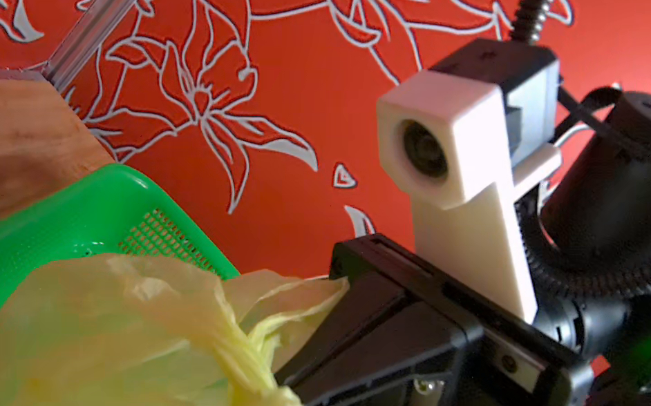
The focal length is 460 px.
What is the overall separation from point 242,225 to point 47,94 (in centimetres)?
35.3

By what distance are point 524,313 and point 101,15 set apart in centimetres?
73.0

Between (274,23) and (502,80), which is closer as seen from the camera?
(502,80)

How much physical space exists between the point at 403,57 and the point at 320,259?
31.7 centimetres

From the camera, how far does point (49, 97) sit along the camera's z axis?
65.1 cm

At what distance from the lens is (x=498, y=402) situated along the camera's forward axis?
0.171m

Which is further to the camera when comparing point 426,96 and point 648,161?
point 648,161

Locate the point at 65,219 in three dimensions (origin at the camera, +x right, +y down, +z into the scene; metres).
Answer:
(-0.254, 0.015, 0.423)

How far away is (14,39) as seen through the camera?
60.0cm

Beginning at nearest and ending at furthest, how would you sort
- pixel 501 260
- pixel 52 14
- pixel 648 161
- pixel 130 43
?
pixel 501 260, pixel 648 161, pixel 52 14, pixel 130 43

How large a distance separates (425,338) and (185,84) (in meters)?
0.664

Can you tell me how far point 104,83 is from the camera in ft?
2.422

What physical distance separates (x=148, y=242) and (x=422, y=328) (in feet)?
1.503

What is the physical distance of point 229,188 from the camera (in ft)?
2.497

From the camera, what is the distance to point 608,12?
673 millimetres

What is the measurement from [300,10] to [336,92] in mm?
124

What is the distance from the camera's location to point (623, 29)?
2.216 ft

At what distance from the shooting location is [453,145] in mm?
147

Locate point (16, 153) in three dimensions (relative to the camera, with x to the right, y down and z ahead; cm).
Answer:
(-37.4, -5.6, 52.0)

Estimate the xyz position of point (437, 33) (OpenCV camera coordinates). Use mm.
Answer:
(153, -224, 700)

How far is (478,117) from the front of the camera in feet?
0.485

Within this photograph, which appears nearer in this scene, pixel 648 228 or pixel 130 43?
pixel 648 228

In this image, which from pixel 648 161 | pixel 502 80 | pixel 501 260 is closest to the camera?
pixel 502 80
